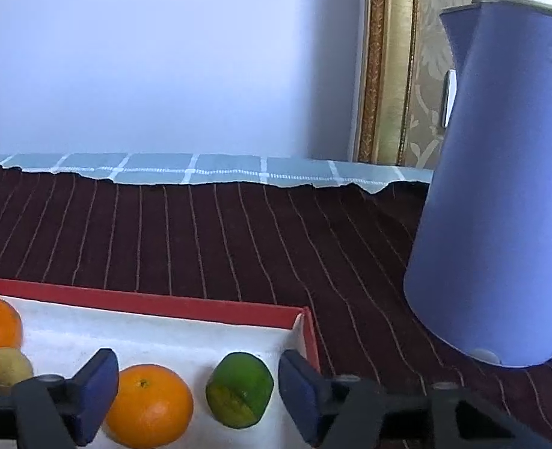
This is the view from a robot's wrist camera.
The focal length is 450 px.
### Which of these two is further from the camera: the spot at (484, 107), the spot at (189, 3)?
spot at (189, 3)

### Which of these two is further from the camera: the spot at (442, 258), the spot at (203, 192)?
spot at (203, 192)

### Which of these two is further from the camera: the spot at (125, 111), the spot at (522, 177)?
spot at (125, 111)

### From the camera, how far is the spot at (36, 82)? I need it in mm.
771

